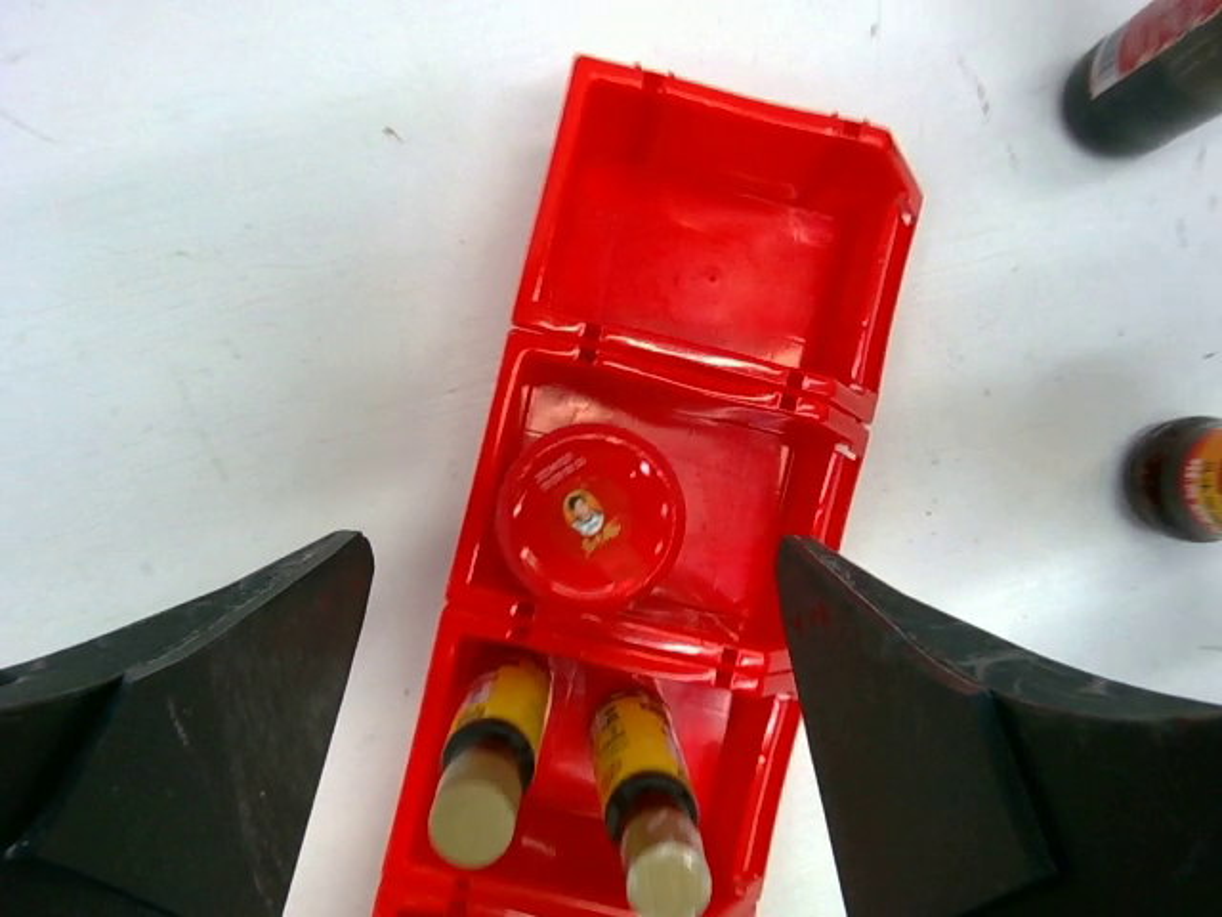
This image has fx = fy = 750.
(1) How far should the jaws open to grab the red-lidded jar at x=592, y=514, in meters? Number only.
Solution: 0.064
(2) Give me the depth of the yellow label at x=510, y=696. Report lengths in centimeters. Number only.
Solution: 31.8
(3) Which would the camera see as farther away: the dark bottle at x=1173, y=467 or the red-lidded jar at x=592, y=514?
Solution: dark bottle
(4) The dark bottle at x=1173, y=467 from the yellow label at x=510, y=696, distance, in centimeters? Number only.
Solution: 34.3
